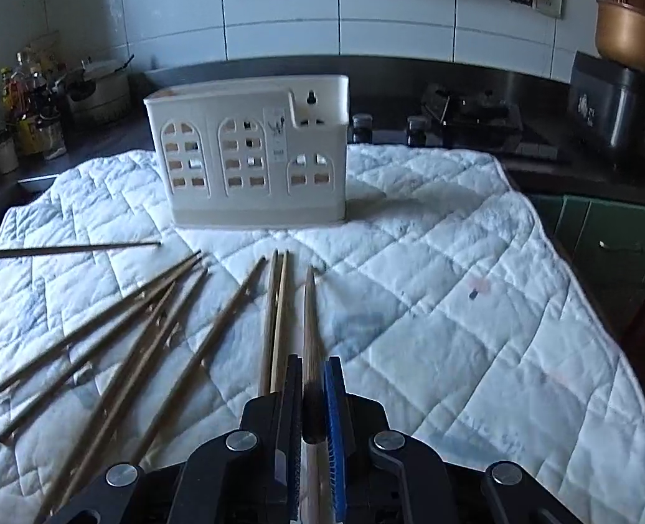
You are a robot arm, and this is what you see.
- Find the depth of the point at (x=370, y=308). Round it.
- Somewhere near 0.29 m.
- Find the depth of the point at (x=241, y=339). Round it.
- Somewhere near 0.27 m.
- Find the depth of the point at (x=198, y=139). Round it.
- Somewhere near 0.34 m.
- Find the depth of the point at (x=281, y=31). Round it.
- Somewhere near 0.95 m.
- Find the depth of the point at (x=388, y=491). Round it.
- Somewhere near 0.07 m.
